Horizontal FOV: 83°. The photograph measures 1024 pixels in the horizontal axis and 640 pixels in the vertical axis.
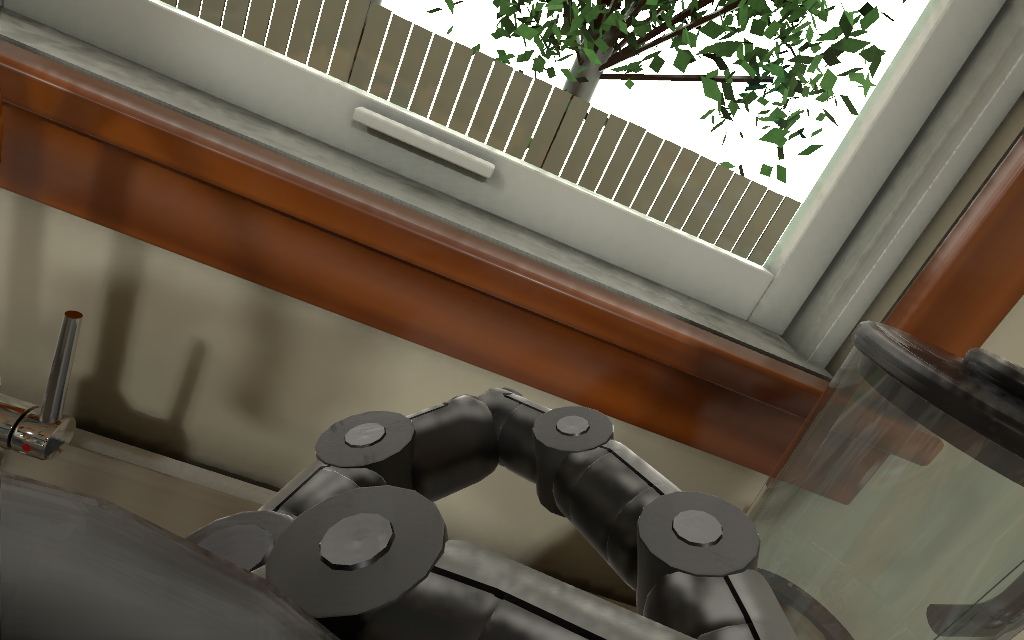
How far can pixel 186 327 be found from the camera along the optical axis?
480 millimetres

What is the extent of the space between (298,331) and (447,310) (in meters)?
0.131

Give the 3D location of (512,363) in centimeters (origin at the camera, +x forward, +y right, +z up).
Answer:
(47.3, 0.0, -3.6)

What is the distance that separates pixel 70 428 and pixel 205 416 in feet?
0.336

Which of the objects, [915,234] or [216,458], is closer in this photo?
[915,234]

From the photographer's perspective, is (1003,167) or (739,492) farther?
(739,492)

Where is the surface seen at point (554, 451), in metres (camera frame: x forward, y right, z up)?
(0.109, 0.008, -0.025)

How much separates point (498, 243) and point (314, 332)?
17.2 centimetres

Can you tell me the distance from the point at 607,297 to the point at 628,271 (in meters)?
0.102

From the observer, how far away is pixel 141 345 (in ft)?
1.595

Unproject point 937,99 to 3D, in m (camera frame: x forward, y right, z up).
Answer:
(0.476, 0.350, 0.181)

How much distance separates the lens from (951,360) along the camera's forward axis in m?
0.304

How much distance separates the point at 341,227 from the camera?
15.80 inches

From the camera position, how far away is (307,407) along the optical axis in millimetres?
510

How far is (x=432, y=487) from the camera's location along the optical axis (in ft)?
0.377

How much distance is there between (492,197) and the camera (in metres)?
0.506

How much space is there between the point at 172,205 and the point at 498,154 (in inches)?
9.97

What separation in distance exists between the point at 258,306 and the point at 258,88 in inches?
6.99

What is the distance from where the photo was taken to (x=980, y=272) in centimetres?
44.2

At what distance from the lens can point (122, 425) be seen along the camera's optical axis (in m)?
0.517

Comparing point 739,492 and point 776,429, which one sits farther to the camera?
point 739,492

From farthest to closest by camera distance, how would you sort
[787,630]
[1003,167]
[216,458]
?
[216,458] > [1003,167] > [787,630]

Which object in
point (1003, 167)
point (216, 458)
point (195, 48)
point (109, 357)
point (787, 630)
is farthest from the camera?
point (216, 458)
